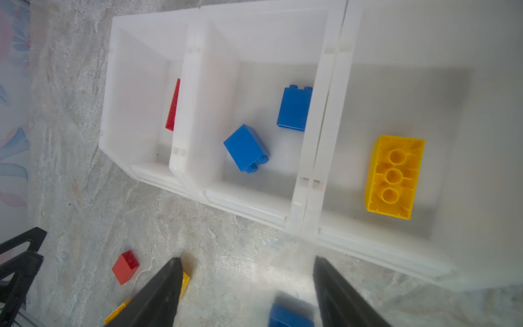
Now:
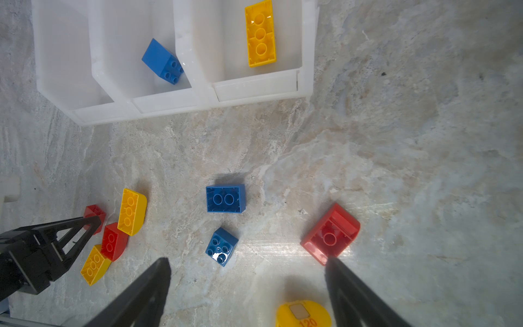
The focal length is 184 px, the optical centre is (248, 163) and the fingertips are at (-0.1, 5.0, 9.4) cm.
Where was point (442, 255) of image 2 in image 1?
out of view
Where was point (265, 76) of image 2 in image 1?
[398, 252]
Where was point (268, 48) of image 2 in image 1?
[402, 199]
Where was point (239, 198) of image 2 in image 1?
out of view
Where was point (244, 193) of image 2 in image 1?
out of view
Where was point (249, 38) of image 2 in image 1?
[375, 173]
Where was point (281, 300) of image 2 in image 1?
out of view
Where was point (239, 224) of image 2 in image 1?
out of view
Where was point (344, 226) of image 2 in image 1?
out of view
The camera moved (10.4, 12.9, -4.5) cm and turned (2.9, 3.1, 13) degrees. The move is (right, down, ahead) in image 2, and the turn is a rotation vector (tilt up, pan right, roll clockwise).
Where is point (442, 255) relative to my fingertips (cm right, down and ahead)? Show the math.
In image 1: out of view, so can't triangulate
Depth by eye ≈ 18.5 cm
Right of the camera ≈ 19.7 cm
Down from the camera ≈ 8.7 cm
From the fingertips = (right, down, depth) − fingertips = (19.7, 8.7, 18.5) − (-0.1, 5.0, 9.4) = (19.8, 3.7, 9.1) cm
Between the fingers? no
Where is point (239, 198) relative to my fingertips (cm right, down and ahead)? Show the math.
In image 1: out of view, so can't triangulate
Depth by eye ≈ 23.4 cm
Right of the camera ≈ -1.2 cm
Down from the camera ≈ 4.2 cm
From the fingertips = (right, down, depth) − fingertips = (-1.2, 4.2, 23.4) − (-0.1, 5.0, 9.4) = (-1.1, -0.8, 14.0) cm
Between the fingers? no
